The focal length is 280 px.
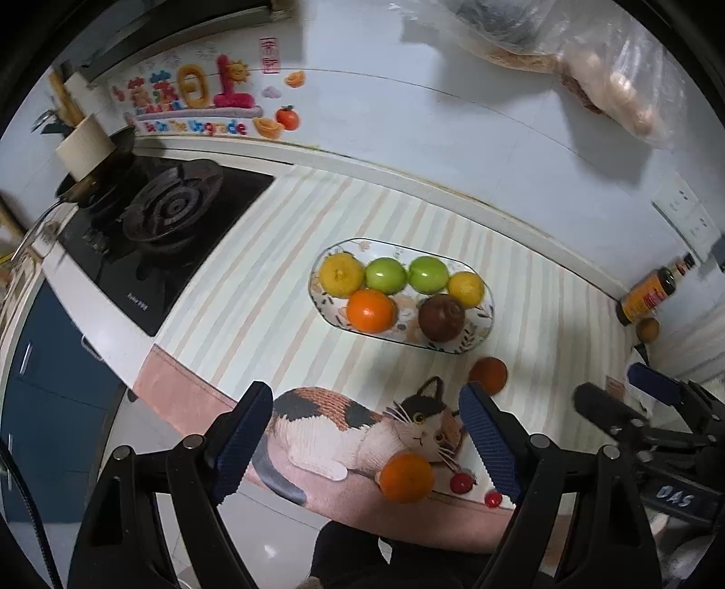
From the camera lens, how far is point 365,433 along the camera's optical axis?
33.3 centimetres

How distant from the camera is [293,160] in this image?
547mm

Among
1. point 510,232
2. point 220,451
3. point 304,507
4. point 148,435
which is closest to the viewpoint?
point 220,451

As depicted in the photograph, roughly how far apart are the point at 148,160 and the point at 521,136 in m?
0.98

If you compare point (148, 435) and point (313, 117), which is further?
point (148, 435)

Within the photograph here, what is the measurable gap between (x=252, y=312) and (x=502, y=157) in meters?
0.48

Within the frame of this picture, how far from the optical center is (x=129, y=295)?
0.38m

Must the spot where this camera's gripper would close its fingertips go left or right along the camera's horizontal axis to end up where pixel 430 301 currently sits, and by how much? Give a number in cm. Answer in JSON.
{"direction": "right", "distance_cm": 8.6}

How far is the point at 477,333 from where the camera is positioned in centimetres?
38.3

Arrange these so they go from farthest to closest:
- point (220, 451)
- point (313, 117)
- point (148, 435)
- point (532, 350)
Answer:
point (148, 435)
point (313, 117)
point (532, 350)
point (220, 451)

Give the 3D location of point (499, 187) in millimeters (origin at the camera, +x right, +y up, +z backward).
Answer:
(245, 220, -432)

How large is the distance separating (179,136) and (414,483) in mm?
980

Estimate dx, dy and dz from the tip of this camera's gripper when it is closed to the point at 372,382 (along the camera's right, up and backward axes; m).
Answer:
(0.011, -0.065, -0.233)

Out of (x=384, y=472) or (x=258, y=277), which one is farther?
(x=258, y=277)

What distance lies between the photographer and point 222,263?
429 mm

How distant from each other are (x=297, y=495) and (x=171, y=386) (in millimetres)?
241

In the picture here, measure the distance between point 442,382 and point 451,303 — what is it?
111mm

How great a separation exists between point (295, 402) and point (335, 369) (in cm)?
7.1

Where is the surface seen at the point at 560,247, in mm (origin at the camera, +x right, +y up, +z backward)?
(400, 123, -456)

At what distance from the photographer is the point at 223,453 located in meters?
0.07

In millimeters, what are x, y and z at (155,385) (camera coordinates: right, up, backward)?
(-323, -120, -329)

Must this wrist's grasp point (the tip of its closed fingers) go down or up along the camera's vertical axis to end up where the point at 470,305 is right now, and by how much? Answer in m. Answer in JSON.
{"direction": "up", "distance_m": 0.038}

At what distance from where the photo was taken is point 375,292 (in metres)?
0.36

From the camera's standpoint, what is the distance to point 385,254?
43.5cm

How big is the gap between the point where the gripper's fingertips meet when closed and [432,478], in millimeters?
234

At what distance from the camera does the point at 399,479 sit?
268mm

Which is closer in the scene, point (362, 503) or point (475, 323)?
point (362, 503)
